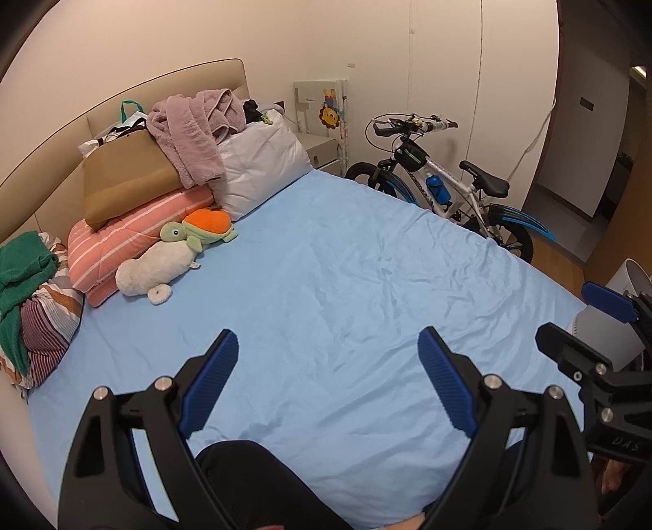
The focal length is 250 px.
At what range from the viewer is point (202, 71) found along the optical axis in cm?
87.9

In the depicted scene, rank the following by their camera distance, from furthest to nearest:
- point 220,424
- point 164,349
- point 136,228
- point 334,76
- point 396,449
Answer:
point 334,76 → point 136,228 → point 164,349 → point 220,424 → point 396,449

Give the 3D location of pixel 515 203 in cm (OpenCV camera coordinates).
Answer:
(103.9, -34.2, 107.2)

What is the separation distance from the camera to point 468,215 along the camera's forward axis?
1132 mm

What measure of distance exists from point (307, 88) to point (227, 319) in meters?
1.58

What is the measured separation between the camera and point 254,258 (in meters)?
0.73

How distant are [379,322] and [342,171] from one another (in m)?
1.42

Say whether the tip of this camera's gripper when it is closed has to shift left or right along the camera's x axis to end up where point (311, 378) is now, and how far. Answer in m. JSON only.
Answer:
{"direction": "left", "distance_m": 0.034}

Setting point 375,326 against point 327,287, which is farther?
point 327,287

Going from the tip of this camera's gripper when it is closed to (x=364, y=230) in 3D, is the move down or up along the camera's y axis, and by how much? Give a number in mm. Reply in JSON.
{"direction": "up", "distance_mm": 145}

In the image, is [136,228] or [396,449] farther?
[136,228]

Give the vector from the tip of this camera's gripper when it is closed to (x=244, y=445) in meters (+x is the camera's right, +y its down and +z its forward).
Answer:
(-0.145, 0.279, 0.205)

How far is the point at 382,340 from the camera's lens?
53.1cm

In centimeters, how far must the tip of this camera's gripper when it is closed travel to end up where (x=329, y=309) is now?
47.1

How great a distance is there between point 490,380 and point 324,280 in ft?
1.97

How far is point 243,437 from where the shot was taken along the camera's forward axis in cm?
38.4

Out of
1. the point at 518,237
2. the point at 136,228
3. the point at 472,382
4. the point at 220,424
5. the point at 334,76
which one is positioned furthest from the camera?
the point at 334,76

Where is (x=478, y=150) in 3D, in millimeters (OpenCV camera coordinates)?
(808, -613, 1064)

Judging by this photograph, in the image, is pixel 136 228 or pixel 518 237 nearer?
pixel 136 228

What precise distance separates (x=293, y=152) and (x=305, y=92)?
0.86m

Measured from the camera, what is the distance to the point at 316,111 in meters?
1.51

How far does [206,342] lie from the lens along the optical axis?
0.53 m

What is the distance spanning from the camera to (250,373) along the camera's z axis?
0.48 meters

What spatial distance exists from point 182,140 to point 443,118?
4.118 feet

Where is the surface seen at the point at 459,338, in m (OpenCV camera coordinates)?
(0.309, 0.171, 0.511)

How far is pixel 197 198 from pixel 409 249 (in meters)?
0.72

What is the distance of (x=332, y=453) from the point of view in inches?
14.38
